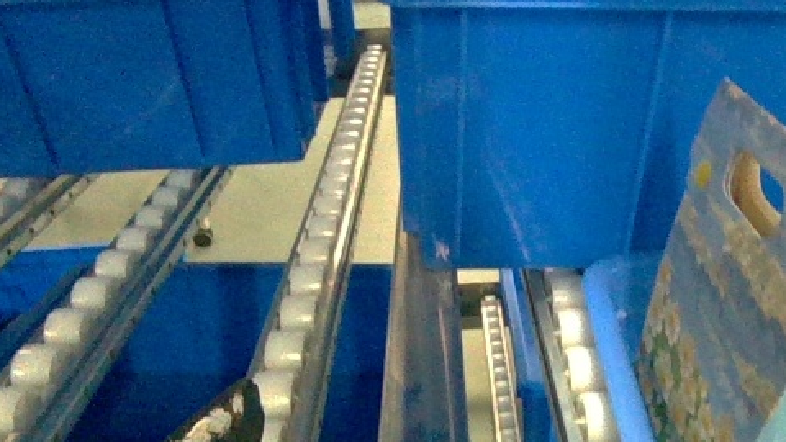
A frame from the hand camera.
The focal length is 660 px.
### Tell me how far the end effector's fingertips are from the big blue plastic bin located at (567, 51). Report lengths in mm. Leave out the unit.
260

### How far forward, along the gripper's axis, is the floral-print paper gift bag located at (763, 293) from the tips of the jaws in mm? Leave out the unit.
106

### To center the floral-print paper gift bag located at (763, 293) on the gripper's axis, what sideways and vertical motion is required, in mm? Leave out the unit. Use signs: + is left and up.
(-85, -54)

